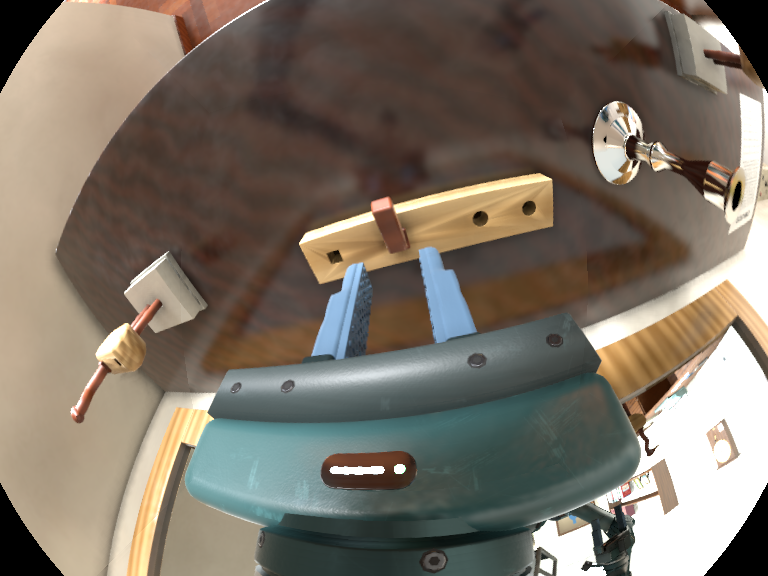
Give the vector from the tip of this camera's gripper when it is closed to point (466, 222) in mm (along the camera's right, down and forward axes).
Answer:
(60, -42, 44)

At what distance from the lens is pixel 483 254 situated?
0.780ft

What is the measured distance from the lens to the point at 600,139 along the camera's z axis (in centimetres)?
15.1

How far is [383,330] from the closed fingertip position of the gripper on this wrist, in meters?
0.160

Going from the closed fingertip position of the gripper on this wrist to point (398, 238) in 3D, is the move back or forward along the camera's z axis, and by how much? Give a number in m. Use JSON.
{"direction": "forward", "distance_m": 0.027}

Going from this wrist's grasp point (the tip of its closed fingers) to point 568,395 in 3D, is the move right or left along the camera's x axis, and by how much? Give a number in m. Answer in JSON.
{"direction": "right", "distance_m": 0.031}

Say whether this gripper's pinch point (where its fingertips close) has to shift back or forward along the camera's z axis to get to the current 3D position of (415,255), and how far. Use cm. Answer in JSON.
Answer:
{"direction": "forward", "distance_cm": 6.3}

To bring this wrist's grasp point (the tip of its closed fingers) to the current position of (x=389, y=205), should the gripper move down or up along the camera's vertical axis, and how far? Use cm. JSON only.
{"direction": "up", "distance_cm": 4.1}

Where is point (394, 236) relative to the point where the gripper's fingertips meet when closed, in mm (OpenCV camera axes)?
(1, -25, 25)

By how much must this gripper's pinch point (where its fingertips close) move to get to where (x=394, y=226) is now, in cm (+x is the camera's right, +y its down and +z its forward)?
(0.1, -3.0, 1.7)

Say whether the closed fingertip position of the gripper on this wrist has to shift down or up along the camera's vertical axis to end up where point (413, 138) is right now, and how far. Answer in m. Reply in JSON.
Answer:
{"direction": "up", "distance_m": 0.105}

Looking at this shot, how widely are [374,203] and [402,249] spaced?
0.042 meters

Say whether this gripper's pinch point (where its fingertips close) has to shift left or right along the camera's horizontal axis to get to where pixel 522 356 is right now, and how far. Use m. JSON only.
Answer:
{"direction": "right", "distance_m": 0.026}

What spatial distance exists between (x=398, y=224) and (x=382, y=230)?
0.038ft

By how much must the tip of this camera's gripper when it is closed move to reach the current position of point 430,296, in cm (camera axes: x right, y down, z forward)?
(1.3, 1.4, -4.7)

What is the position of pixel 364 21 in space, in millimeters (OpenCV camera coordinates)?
(-14, -196, 118)

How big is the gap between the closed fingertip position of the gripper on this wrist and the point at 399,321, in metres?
0.147

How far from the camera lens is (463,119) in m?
0.165

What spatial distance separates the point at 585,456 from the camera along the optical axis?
29 millimetres
